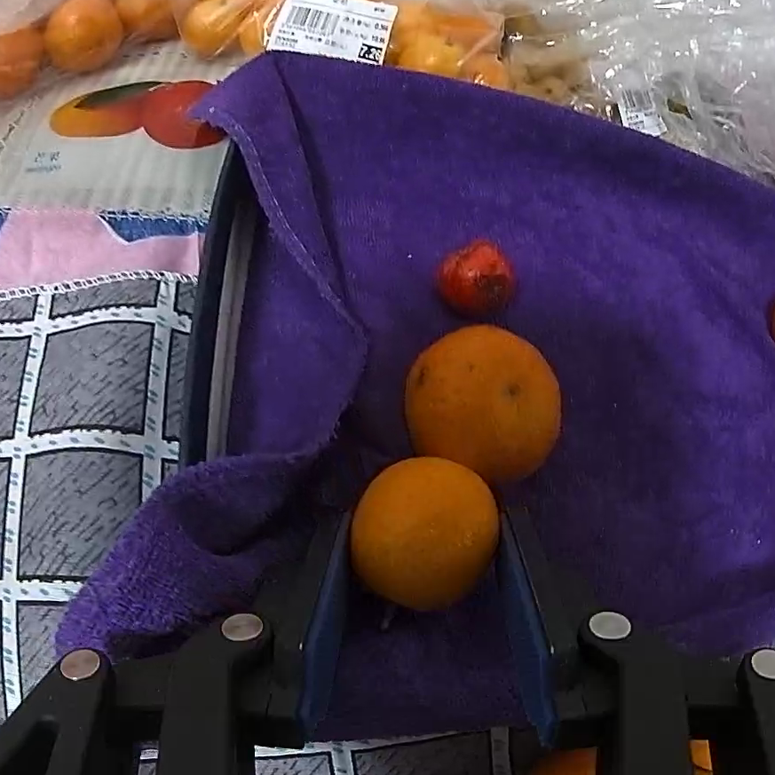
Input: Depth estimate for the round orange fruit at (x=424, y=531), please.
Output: ~10.3 centimetres
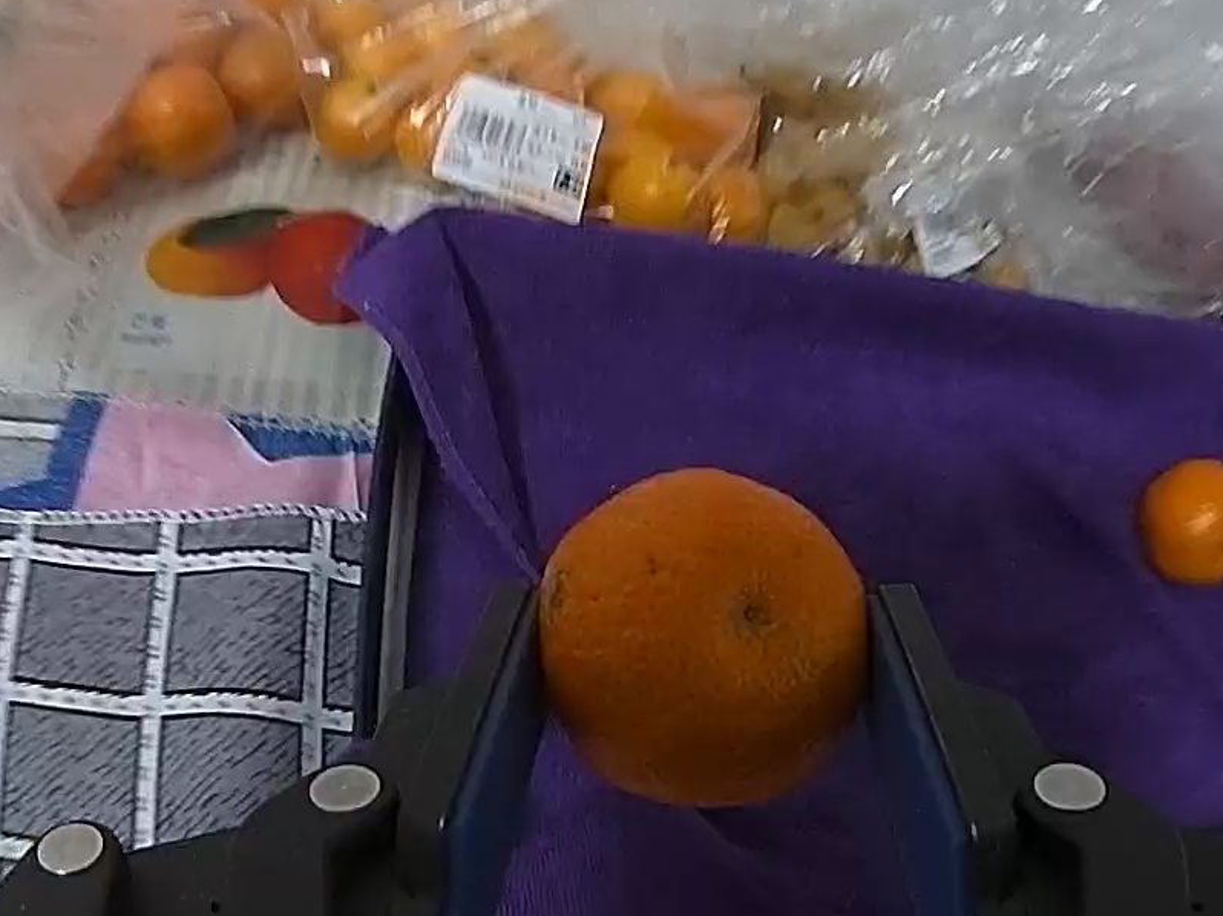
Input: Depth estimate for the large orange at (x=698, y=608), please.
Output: ~10.1 centimetres
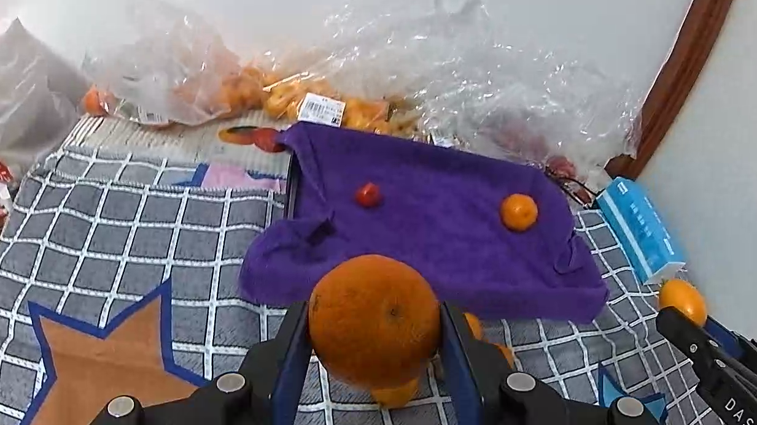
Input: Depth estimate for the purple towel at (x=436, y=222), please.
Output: ~39.2 centimetres
